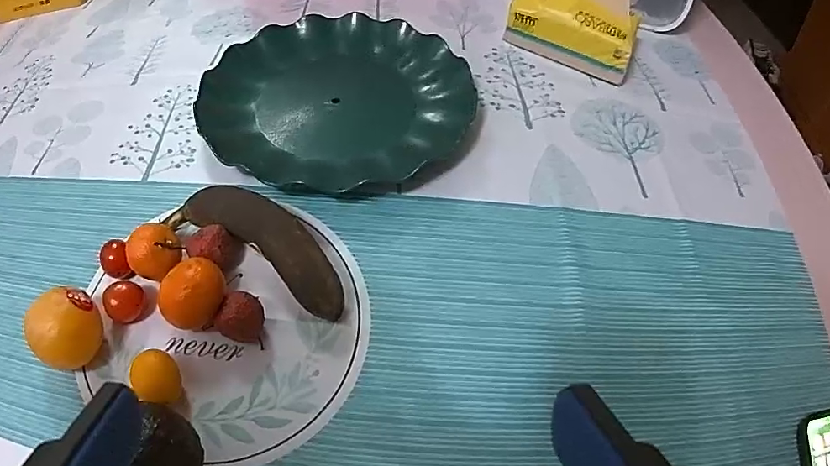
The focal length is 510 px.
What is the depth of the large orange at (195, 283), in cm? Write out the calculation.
Actual span ≈ 4.6 cm
Edge pixels: (174, 326), (207, 259)
Span in pixels = √((207 - 174)² + (326 - 259)²) = 75 px
Depth = focal length · actual span / span in pixels = 510 · 4.6 / 75 = 31.3 cm
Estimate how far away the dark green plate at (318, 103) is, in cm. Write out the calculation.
Actual span ≈ 23.9 cm
Edge pixels: (194, 109), (477, 98)
Span in pixels = √((477 - 194)² + (109 - 98)²) = 283 px
Depth = focal length · actual span / span in pixels = 510 · 23.9 / 283 = 43.1 cm
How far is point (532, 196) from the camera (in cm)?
37.8
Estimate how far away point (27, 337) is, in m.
0.278
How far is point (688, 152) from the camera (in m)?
0.404
